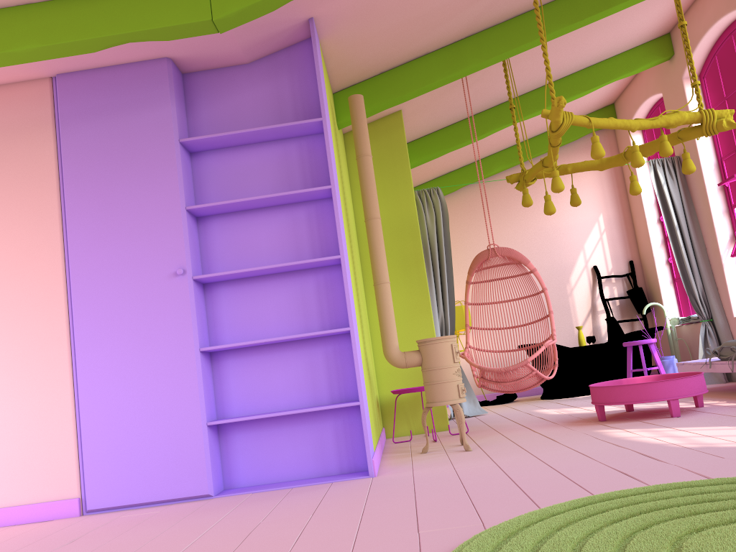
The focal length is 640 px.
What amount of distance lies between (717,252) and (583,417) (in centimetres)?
304

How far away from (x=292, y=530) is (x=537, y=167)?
3915mm

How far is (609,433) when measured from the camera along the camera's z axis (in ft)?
14.5

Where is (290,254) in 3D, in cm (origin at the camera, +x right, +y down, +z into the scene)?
(-53, -20, 437)

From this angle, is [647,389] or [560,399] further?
[560,399]

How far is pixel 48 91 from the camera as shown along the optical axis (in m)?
4.38

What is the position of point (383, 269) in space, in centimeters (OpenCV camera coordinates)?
(12, -11, 485)

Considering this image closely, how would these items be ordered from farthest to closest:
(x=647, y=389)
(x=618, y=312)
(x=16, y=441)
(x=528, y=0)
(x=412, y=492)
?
(x=618, y=312)
(x=528, y=0)
(x=647, y=389)
(x=16, y=441)
(x=412, y=492)

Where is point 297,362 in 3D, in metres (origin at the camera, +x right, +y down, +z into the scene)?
(-0.47, 0.53, 4.27)

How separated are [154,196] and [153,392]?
1.28 m

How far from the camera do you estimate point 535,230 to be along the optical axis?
376 inches

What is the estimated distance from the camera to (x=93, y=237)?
13.8 ft

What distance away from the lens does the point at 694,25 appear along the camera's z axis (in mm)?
6993

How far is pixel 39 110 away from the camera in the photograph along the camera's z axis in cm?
436

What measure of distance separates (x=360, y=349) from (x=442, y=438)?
1.59 meters

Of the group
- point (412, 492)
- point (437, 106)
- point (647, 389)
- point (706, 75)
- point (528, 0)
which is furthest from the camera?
point (706, 75)

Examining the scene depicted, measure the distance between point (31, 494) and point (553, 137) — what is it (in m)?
4.32

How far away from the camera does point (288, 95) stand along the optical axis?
453 centimetres

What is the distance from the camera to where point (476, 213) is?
964cm

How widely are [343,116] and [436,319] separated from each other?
288 centimetres

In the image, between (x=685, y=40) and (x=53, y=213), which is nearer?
(x=53, y=213)

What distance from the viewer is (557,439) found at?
4454 mm

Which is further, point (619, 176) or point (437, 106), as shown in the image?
point (619, 176)
